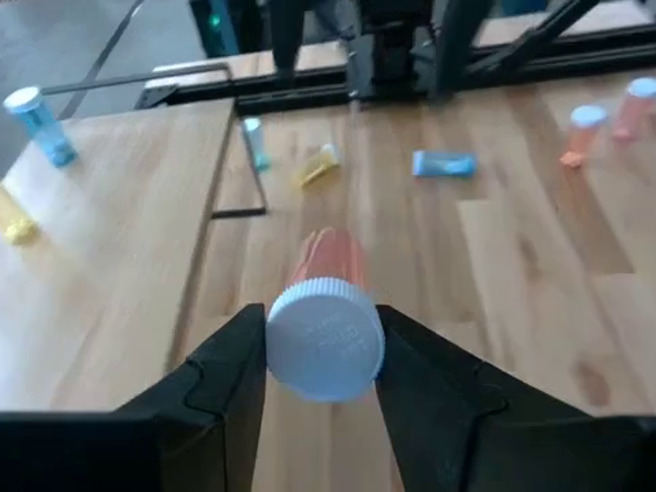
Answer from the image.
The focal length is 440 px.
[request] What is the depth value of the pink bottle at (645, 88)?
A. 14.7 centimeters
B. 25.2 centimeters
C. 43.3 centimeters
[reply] C
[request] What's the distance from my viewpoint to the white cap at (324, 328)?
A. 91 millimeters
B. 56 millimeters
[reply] A
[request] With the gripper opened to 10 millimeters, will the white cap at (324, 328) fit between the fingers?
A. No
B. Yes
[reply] A
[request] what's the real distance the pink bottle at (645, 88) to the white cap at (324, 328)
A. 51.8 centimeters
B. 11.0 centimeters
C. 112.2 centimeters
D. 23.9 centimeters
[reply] A
